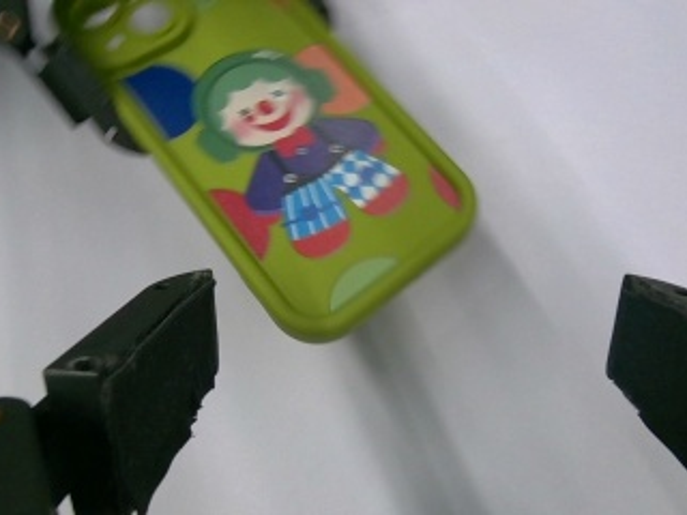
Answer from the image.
i need the depth for the point at (318, 320)
I need it in centimetres. Answer: around 12.9 cm
i need the depth for the case near (299, 162)
I need it in centimetres. Answer: around 14.7 cm
i need the depth for the point at (39, 125)
I need it in centimetres. Answer: around 26.1 cm
i need the depth for the point at (413, 331)
I need it in centimetres. Answer: around 19.8 cm
